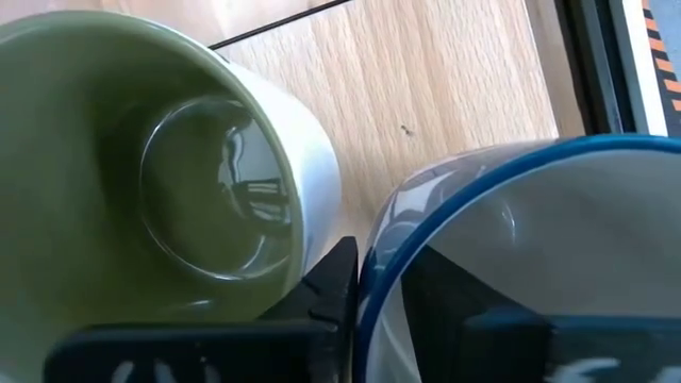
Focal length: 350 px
Q: What's the straight distance from pixel [262, 205] over to the blue-rimmed mug near [533, 222]?
A: Roughly 11.0 cm
Q: How far is the blue-rimmed mug near [533, 222] from where the picture was taken?
A: Roughly 12.2 cm
Q: What's the distance to pixel [332, 139] from the camera position?
A: Roughly 16.0 cm
